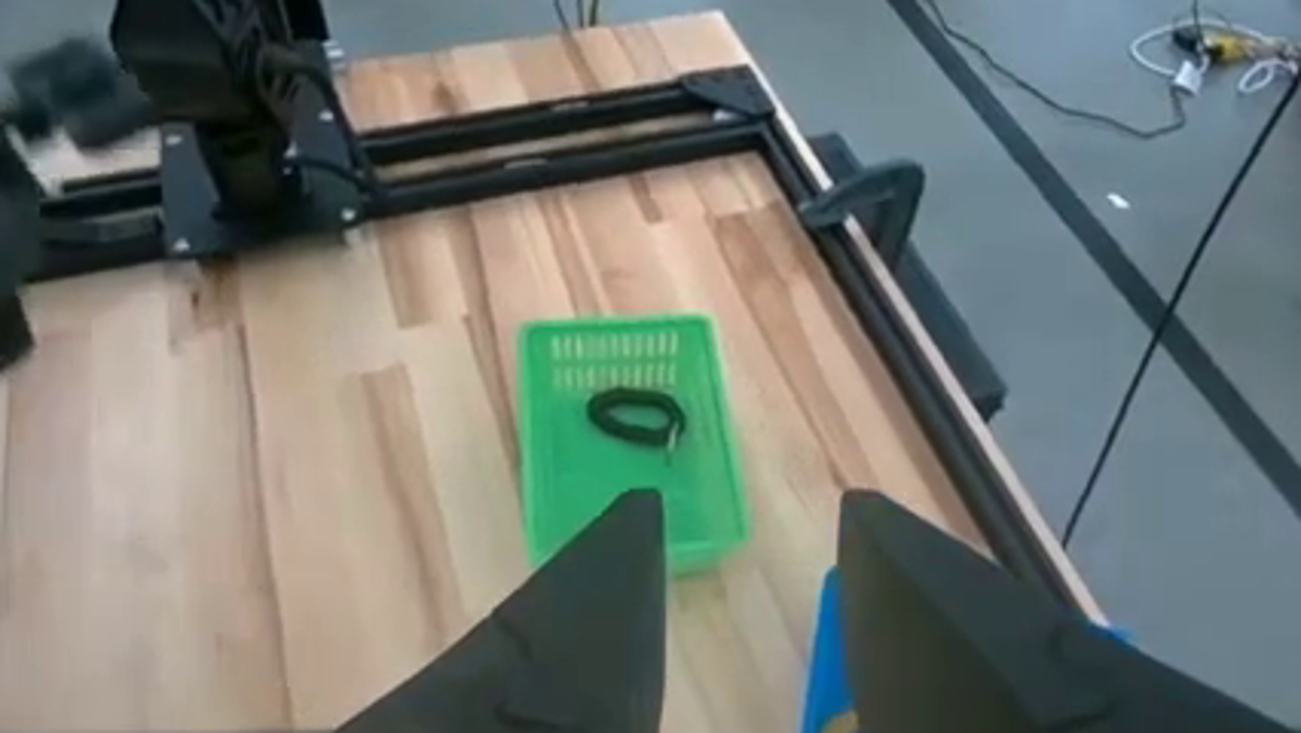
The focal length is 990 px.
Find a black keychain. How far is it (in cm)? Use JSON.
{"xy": [658, 435], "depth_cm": 59.5}
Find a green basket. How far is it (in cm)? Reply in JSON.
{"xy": [584, 355], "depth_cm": 59.8}
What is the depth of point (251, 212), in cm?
66.2
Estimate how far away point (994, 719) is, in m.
0.068
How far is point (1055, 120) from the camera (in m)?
2.222
